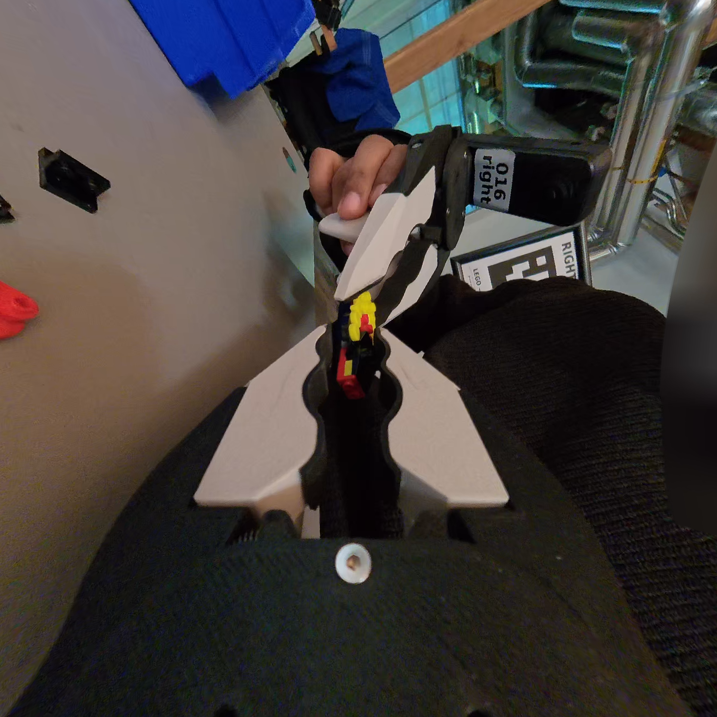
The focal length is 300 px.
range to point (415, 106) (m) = 4.887
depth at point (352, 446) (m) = 0.234
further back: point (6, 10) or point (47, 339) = point (6, 10)
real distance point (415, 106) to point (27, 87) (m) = 6.315
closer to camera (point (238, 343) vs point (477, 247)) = point (238, 343)
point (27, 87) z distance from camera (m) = 0.112
